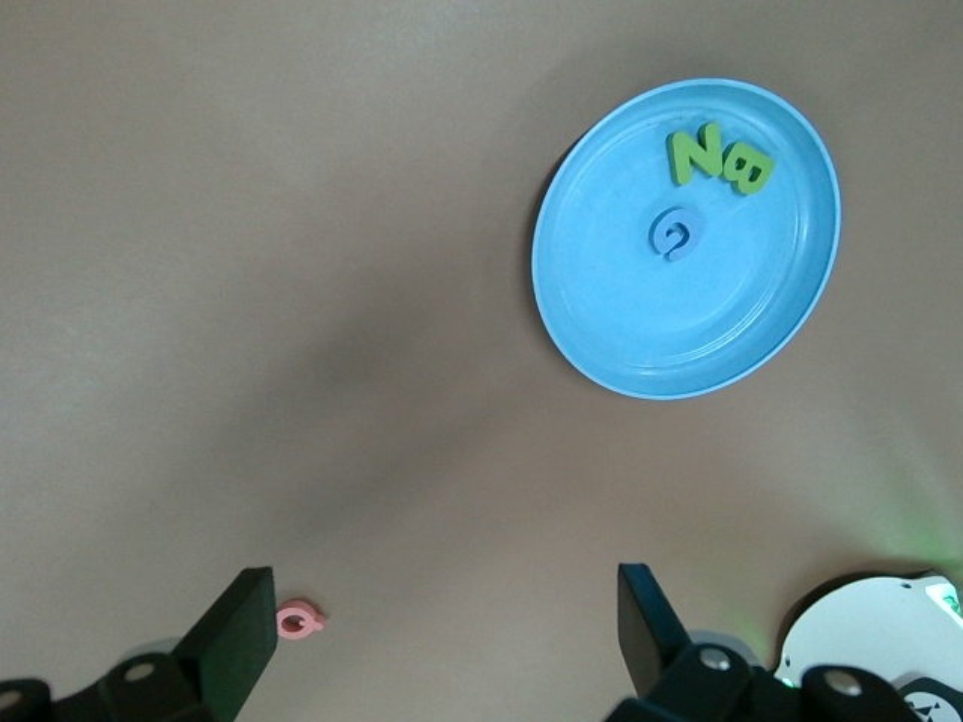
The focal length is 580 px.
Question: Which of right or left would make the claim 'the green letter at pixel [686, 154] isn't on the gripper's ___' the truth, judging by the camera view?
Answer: left

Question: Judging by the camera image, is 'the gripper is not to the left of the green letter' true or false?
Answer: false

